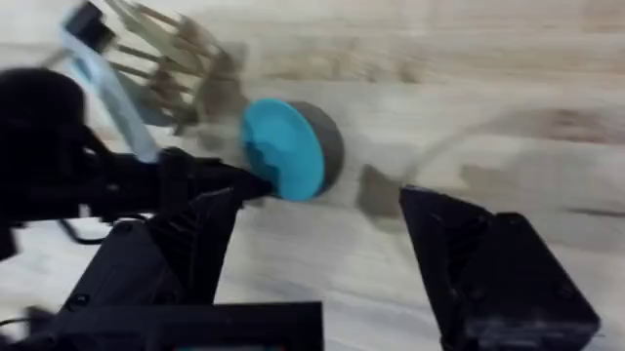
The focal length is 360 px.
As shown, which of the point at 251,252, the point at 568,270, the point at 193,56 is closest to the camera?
the point at 568,270

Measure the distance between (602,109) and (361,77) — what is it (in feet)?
0.688

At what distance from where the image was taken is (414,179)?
355mm

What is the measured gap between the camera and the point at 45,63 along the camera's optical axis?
54.5 cm

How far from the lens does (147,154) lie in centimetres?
30.9

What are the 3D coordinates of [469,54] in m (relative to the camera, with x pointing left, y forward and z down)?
(-0.142, 0.333, -0.109)

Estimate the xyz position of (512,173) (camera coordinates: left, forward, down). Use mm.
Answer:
(-177, 323, 3)

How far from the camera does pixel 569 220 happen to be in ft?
1.010

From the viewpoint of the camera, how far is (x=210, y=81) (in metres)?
0.437

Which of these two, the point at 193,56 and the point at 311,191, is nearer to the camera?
the point at 311,191

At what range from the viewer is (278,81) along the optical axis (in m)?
0.404

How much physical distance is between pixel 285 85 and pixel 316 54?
49 mm

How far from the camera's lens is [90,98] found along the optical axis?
51.6 centimetres

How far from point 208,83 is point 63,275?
400 mm

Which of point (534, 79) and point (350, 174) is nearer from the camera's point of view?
point (534, 79)

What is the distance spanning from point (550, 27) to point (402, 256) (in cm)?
24.7

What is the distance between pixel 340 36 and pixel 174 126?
0.229m

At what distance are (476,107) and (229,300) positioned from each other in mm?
357

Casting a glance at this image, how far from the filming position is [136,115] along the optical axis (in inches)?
11.82

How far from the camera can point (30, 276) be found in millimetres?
593

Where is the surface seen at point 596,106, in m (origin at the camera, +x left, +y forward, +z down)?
(-0.234, 0.299, -0.053)

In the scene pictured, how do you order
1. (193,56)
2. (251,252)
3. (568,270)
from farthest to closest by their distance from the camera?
(251,252) > (193,56) > (568,270)

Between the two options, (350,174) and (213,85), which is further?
(213,85)
